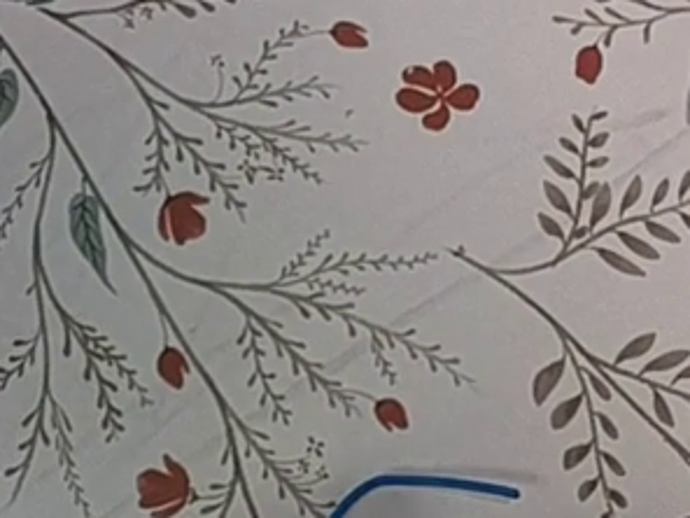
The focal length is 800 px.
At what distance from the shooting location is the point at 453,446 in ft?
0.496

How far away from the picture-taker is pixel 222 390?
15.4 cm

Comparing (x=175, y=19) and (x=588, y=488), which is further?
(x=175, y=19)

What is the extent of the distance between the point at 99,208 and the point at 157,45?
0.134 ft

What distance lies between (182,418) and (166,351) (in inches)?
0.56

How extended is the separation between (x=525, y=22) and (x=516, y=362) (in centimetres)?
7.7

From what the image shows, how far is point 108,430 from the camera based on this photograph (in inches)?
5.97

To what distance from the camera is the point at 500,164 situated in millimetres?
166

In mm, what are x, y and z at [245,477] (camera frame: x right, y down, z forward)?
(-19, 42, 150)

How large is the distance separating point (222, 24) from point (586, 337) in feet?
0.341

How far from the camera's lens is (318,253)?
6.34 inches

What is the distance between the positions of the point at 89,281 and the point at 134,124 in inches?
1.42

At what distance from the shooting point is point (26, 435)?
5.96 inches

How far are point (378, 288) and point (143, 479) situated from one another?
61 millimetres

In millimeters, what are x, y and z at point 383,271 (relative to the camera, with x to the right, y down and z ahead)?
(8, 3, 160)

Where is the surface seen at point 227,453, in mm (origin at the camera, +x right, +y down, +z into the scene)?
(-23, 38, 151)

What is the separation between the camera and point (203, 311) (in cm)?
15.8

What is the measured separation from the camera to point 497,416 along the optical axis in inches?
6.01

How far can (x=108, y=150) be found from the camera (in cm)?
16.7

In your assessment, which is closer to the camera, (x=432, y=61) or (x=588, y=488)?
(x=588, y=488)
